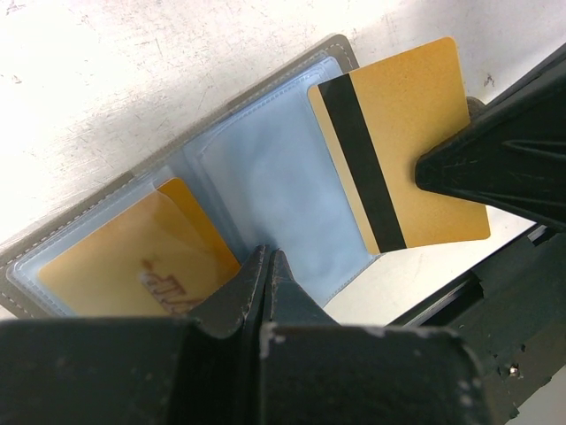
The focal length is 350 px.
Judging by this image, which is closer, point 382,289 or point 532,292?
point 382,289

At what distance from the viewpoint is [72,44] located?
109 mm

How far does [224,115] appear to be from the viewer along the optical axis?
13.3 centimetres

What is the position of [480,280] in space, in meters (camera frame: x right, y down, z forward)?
(0.133, 0.043, 0.231)

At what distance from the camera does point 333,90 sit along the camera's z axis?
13.3 cm

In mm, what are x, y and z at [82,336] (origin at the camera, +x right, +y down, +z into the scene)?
(-19, 11, 32)

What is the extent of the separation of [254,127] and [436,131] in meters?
0.068

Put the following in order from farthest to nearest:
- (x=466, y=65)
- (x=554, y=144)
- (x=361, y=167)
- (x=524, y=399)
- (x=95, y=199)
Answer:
(x=524, y=399)
(x=466, y=65)
(x=361, y=167)
(x=95, y=199)
(x=554, y=144)

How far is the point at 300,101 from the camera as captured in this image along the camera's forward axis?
0.457 ft

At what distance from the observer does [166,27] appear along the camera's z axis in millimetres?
118

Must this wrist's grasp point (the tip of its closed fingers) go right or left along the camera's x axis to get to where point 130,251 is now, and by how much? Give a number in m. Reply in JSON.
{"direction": "left", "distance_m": 0.047}

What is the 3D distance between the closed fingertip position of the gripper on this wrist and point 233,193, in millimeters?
32

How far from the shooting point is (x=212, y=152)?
13.0cm

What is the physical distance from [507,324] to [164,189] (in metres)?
0.257

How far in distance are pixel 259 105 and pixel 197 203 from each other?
45 millimetres

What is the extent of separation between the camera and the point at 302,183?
14.8 centimetres

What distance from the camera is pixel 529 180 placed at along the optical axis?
11.0cm

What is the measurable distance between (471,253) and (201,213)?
17.3cm

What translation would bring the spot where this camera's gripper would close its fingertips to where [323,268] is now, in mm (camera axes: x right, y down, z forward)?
(25, 7, 14)

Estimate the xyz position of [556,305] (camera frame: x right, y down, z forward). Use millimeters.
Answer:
(217, 70, 270)

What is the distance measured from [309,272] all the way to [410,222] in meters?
0.050

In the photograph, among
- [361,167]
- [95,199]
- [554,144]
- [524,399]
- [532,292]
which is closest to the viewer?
[554,144]

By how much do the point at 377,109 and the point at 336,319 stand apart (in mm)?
108

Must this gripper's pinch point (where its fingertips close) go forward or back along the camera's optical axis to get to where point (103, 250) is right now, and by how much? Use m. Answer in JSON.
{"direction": "back", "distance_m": 0.034}

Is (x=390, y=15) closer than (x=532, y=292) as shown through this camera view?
Yes

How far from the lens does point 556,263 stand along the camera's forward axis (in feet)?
0.851

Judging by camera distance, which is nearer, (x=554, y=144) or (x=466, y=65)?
(x=554, y=144)
